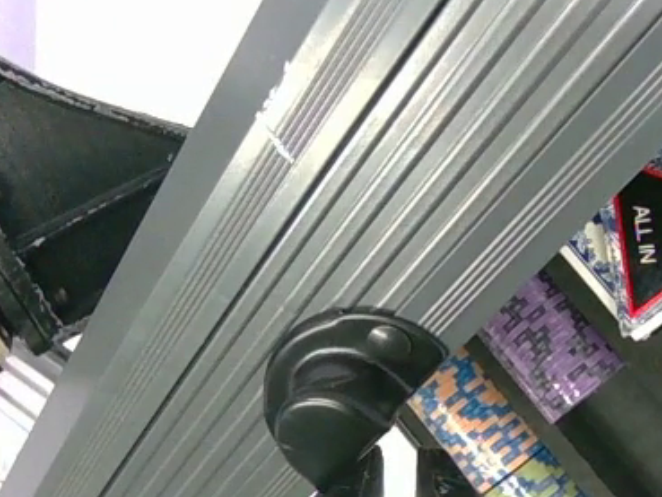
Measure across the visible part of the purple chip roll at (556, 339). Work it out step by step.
Physical size ~ 3.4 cm
Edge pixels: (514, 377), (581, 318)
Size in pixels = sqrt((581 - 514)**2 + (377 - 318)**2) = 89 px
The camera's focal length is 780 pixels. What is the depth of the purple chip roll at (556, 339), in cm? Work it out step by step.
Depth = focal length * physical size / size in pixels = 780 * 3.4 / 89 = 29.8 cm
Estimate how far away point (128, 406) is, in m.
0.14
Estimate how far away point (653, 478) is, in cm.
32.5
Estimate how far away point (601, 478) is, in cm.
31.7
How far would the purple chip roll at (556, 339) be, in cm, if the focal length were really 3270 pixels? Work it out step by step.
Depth = focal length * physical size / size in pixels = 3270 * 3.4 / 89 = 124.9 cm
